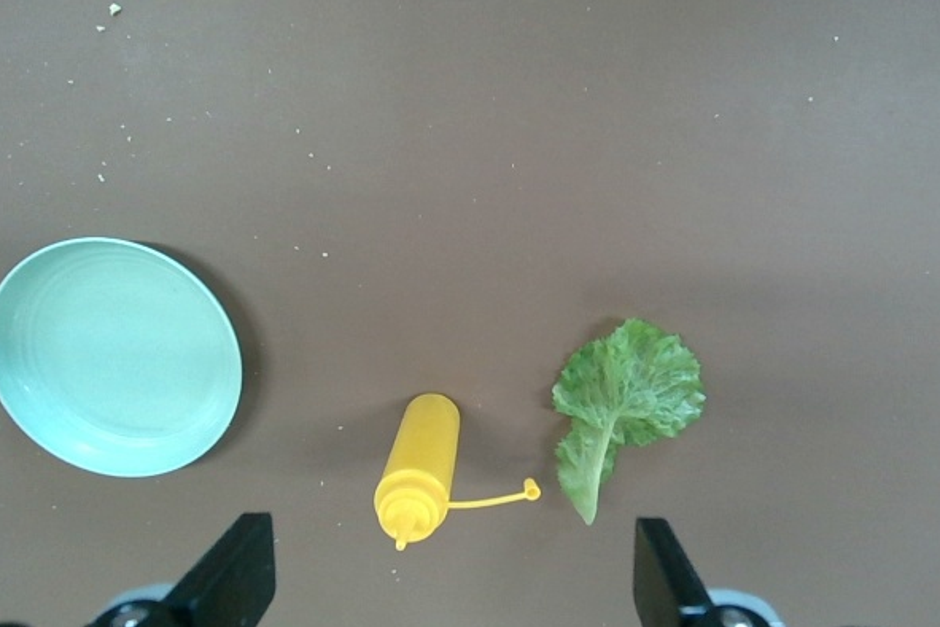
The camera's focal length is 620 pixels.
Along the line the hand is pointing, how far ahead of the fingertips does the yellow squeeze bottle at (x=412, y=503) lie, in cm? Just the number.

20.4

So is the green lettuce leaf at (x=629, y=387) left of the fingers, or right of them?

right

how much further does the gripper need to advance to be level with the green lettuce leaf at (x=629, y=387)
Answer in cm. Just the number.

33.3

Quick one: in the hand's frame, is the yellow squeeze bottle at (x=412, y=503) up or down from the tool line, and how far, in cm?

8.5 down

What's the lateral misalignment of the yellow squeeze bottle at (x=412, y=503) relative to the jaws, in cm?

4.1 to the left

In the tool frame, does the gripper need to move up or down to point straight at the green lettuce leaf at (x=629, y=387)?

down

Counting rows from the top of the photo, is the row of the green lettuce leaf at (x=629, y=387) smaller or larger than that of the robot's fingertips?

smaller

